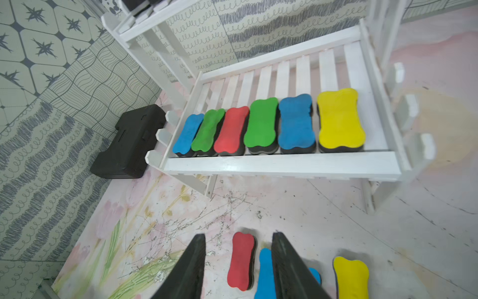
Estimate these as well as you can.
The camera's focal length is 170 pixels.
Query: How much lateral travel brings the tool tip in line with the red counter eraser @ (242,261)? Tell me briefly.
Result: About 0.8 centimetres to the right.
Query: After a 4 centimetres push forward along its pointing axis, is the end effector still shy of the red counter eraser @ (242,261)? Yes or no?
Result: Yes.
